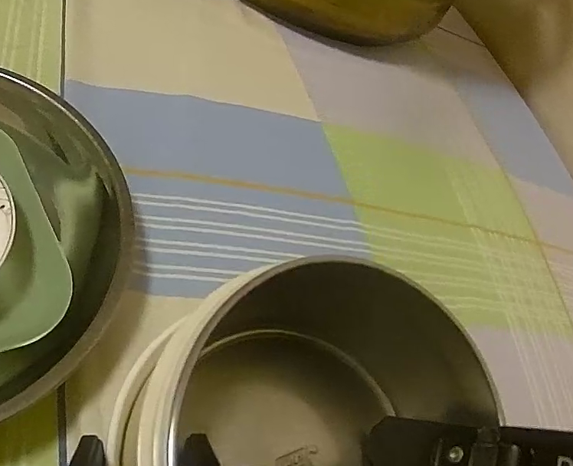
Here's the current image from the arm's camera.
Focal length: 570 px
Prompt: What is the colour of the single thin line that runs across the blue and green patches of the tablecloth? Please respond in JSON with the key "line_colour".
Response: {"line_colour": "orange"}

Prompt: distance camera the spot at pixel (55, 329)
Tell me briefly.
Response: 8.4 inches, roughly.

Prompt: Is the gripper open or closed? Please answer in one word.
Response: Open

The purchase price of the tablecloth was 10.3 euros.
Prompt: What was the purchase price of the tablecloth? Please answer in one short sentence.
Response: The purchase price of the tablecloth was 10.3 euros.

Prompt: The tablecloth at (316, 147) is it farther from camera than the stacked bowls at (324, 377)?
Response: yes

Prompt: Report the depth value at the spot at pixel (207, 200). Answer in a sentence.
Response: The spot at pixel (207, 200) sits about 12.0 inches away.

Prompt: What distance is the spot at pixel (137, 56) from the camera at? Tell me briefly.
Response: Depth: 14.2 inches.

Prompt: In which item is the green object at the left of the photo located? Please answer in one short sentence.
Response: The green object is in a round metal bowl.

